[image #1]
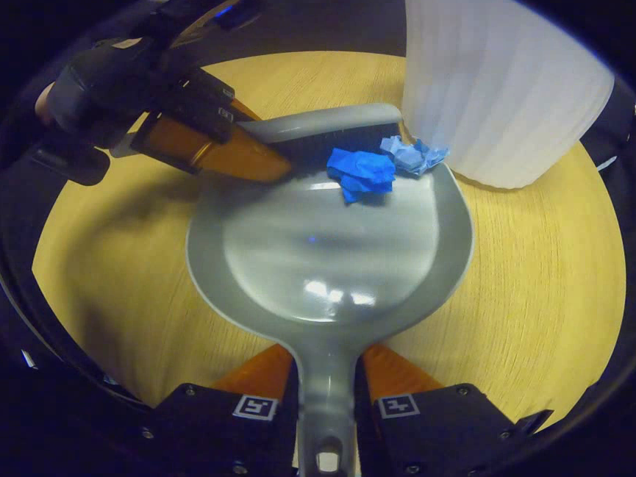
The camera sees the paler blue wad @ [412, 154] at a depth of 158 millimeters.
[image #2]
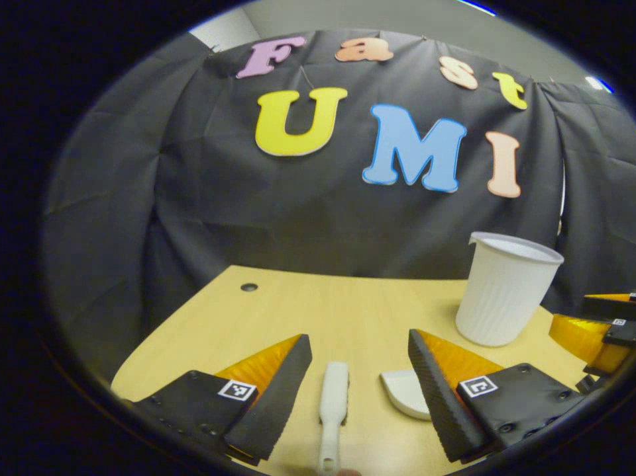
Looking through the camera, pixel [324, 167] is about 673 millimeters away.
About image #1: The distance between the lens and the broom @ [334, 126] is 144 millimeters.
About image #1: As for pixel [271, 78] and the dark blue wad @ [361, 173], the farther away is pixel [271, 78].
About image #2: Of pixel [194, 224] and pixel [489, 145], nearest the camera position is pixel [489, 145].
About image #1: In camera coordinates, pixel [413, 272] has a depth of 153 millimeters.
